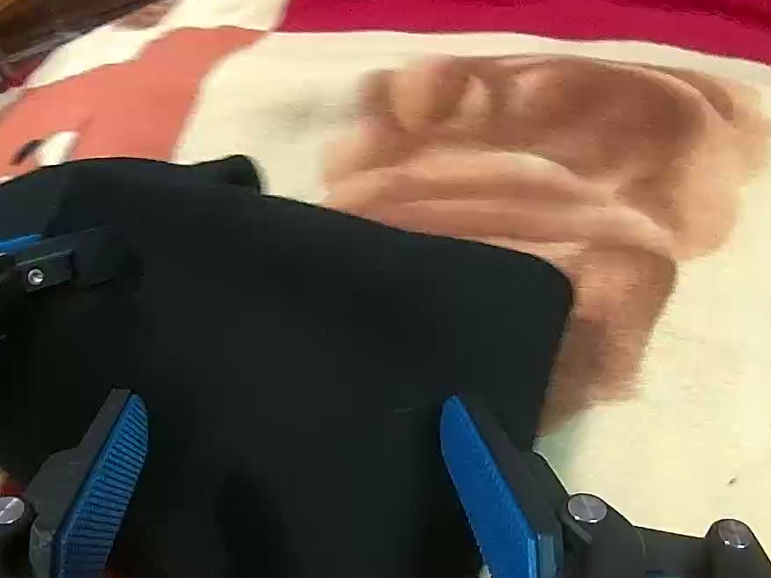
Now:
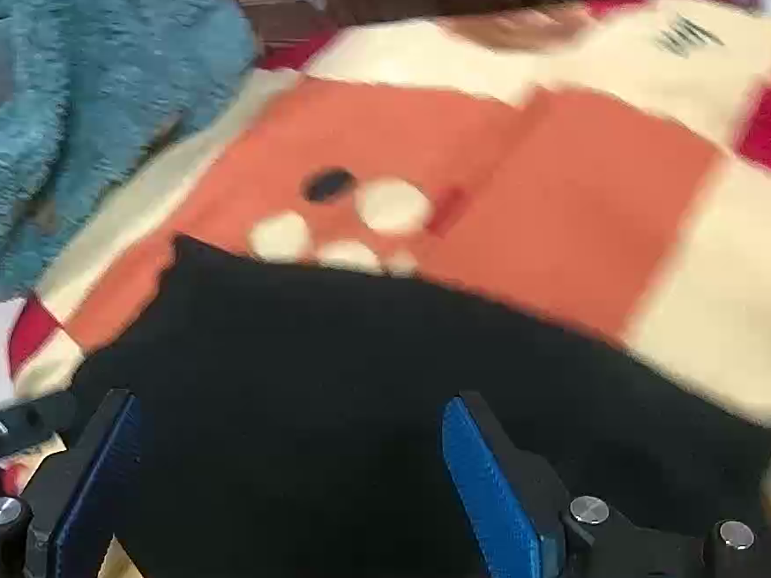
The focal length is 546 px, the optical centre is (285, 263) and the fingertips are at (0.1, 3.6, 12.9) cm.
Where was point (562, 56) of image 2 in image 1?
[172, 14]
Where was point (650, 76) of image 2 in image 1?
[219, 4]
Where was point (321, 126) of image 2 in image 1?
[27, 117]
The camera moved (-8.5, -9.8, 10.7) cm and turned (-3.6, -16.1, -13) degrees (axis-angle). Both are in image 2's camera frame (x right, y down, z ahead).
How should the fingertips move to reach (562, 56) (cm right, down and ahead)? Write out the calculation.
Match in image 1: (172, 14)
Lens distortion: too large to triangulate
Estimated depth ≈ 24.9 cm
Right of the camera ≈ 14.8 cm
Down from the camera ≈ -11.0 cm
Offset = (right, down, depth) - fingertips = (14.8, -11.0, 24.9) - (0.1, 3.6, 12.9) = (14.7, -14.6, 12.0) cm
Is that point where the fingertips would close? no
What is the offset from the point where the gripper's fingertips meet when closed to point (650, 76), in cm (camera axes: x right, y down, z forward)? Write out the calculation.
Match in image 1: (219, 4)
Lens distortion: too large to triangulate
Estimated depth ≈ 20.8 cm
Right of the camera ≈ 17.6 cm
Down from the camera ≈ -9.0 cm
Offset = (right, down, depth) - fingertips = (17.6, -9.0, 20.8) - (0.1, 3.6, 12.9) = (17.5, -12.6, 7.9) cm
Is that point where the fingertips would close? no
